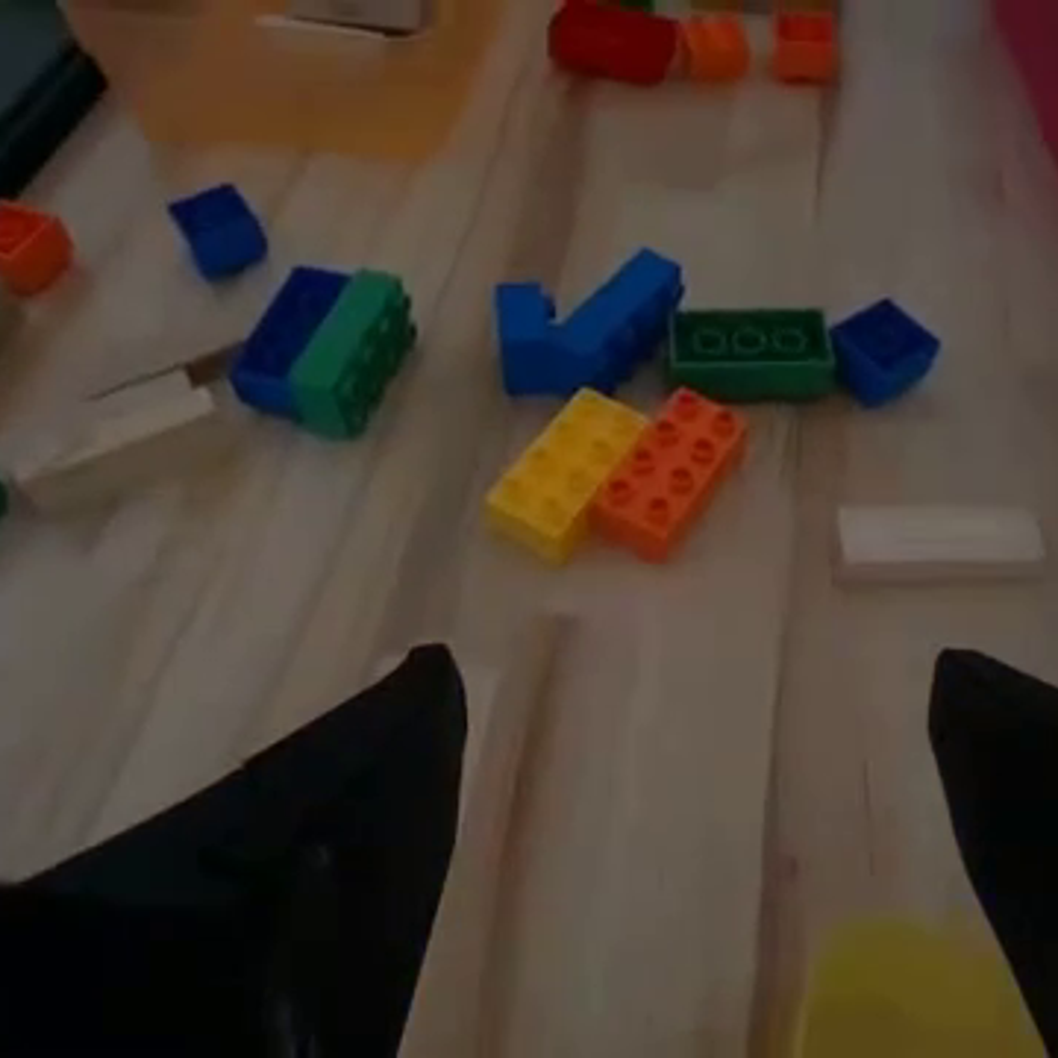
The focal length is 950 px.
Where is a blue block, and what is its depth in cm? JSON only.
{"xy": [886, 342], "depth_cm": 38.2}
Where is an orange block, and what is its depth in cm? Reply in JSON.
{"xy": [689, 451], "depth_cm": 35.0}
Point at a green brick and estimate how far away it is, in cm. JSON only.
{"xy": [753, 354], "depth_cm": 37.8}
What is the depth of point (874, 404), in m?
0.39
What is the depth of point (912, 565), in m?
0.34
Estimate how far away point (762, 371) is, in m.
0.38
